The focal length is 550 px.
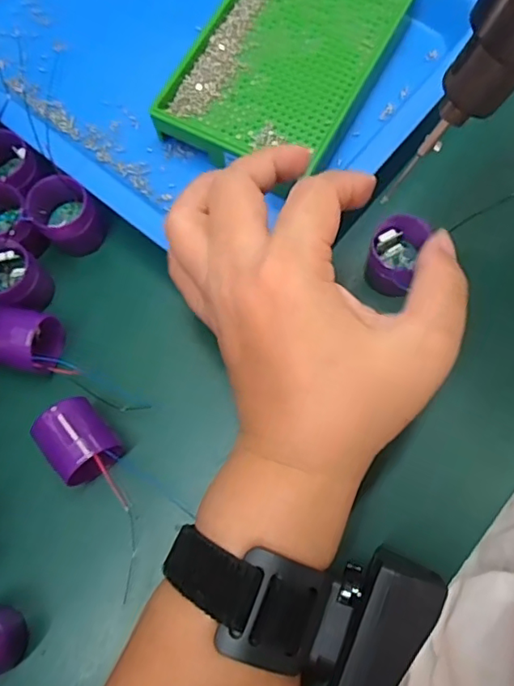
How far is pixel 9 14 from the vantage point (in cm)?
34.9

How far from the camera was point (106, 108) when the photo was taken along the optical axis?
32.5 cm

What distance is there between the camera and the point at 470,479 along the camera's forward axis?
0.250m

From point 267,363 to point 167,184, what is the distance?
0.150 metres

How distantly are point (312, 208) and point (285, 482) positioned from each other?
0.319ft

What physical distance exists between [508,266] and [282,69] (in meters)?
0.160

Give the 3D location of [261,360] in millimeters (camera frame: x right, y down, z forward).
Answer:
(3, 8, 199)

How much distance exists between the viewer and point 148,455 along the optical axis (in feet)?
0.878

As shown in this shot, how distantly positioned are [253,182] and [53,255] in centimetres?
13.4

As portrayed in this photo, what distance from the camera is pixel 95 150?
316 mm

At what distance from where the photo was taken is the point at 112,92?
12.94 inches

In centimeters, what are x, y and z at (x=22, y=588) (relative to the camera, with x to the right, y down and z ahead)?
(-10.8, 11.6, 25.8)

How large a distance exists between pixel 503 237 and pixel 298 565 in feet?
0.692

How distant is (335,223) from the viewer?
0.200 m

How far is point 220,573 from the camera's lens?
18.4 centimetres

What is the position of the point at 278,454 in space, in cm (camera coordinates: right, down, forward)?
(0.9, 4.1, 19.6)

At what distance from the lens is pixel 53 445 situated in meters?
0.244
